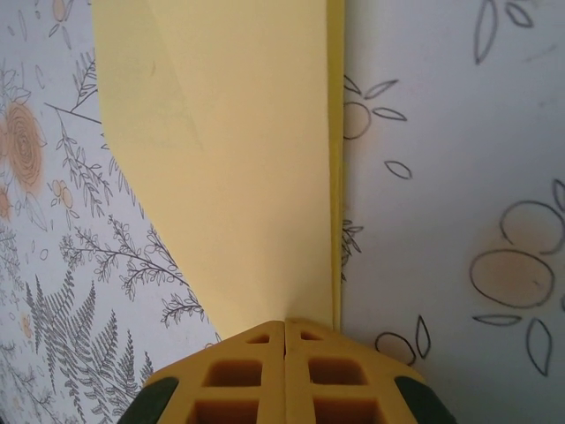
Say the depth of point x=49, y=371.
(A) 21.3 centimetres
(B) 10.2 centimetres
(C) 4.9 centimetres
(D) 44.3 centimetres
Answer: (A)
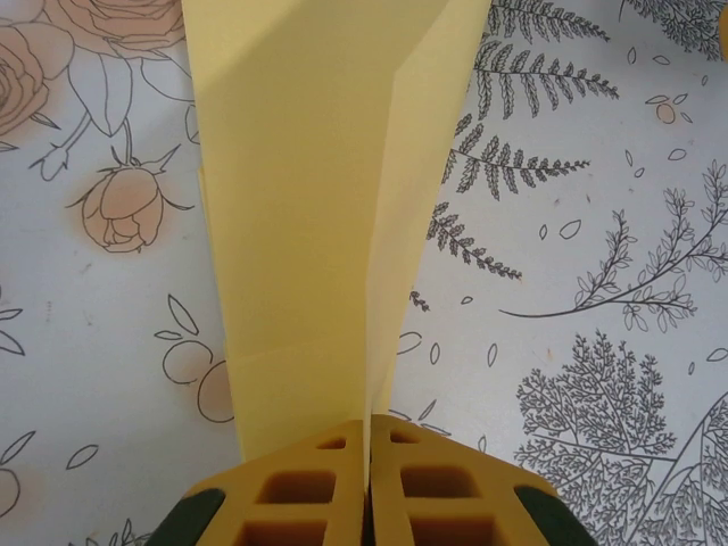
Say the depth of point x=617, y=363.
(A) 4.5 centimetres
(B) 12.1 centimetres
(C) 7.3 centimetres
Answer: (B)
